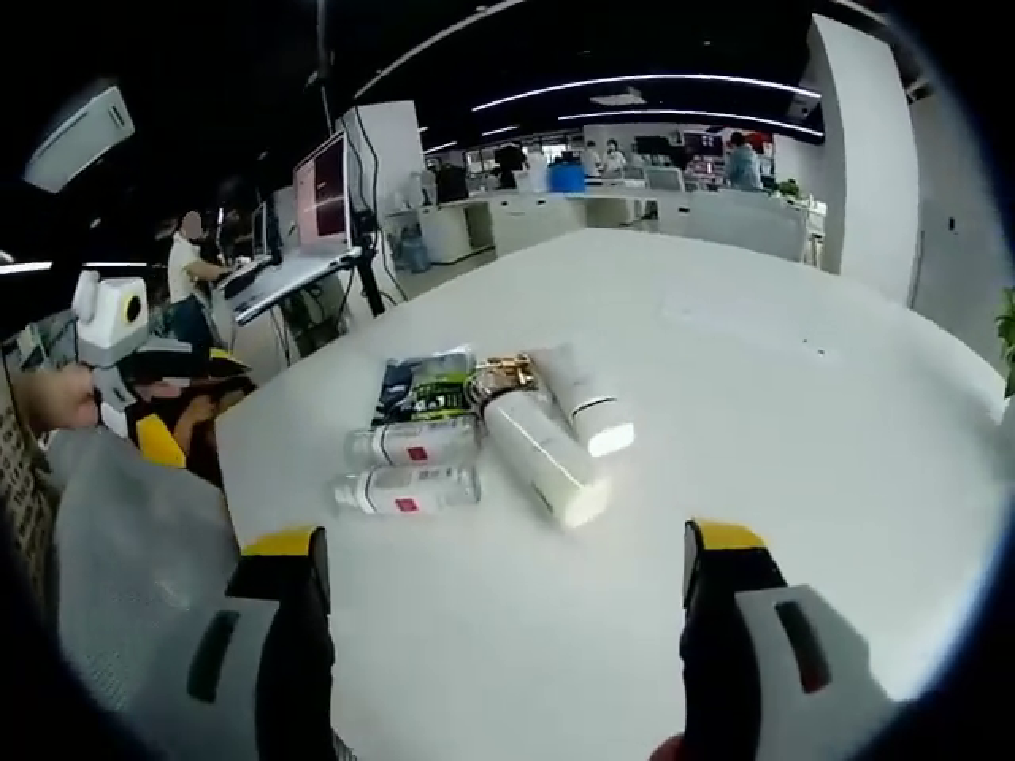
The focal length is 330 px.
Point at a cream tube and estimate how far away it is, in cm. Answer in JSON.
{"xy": [600, 424], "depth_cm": 24.7}
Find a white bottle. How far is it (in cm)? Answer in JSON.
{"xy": [383, 490], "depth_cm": 22.2}
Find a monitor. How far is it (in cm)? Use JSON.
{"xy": [319, 178], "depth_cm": 52.3}
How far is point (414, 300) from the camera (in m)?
0.64
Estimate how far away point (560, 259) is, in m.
0.73
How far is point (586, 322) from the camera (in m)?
0.45
